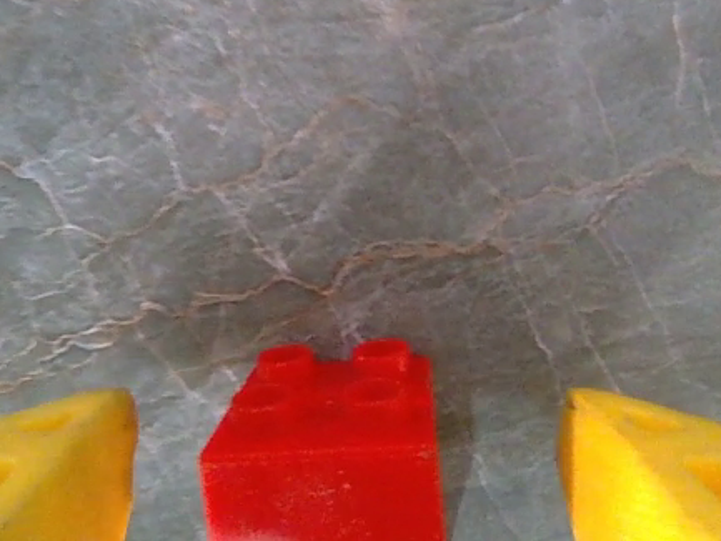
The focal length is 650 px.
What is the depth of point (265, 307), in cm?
11.5
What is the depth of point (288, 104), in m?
0.112
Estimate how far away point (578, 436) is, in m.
0.086
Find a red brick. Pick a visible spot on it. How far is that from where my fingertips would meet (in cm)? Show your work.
Where the fingertips would meet: pixel (349, 420), depth: about 9.3 cm
Red brick: pixel (327, 471), depth: about 8.5 cm
Forward = object depth - fingertip depth = 8.5 - 9.3 = -0.8 cm
Right of the fingertips: about -0.3 cm
Down from the fingertips: about 0.3 cm
Straight-line distance = sqrt(forward^2 + right^2 + down^2) = sqrt((-0.8)^2 + (-0.3)^2 + 0.3^2) = 0.9 cm
